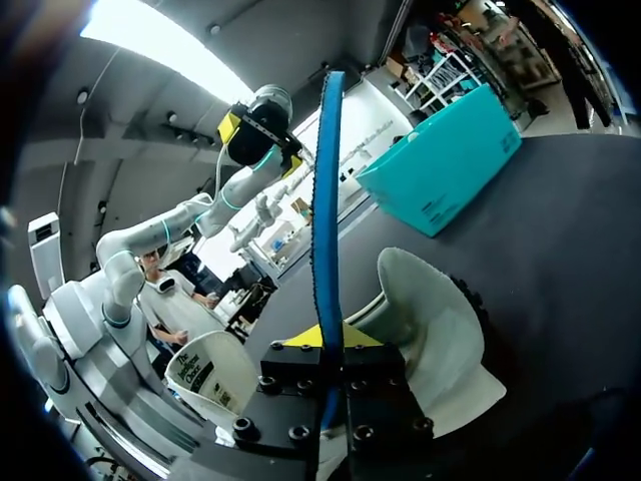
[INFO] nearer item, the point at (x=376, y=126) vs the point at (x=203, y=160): the point at (x=203, y=160)
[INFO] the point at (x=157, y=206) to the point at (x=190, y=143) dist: 1.95 m
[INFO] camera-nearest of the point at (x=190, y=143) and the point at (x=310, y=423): the point at (x=310, y=423)
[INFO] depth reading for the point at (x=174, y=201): 3.86 m
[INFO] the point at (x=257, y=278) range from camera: 2.38 m
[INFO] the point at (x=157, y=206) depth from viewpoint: 3.31 m
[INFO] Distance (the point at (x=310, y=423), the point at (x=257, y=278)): 2.52 m
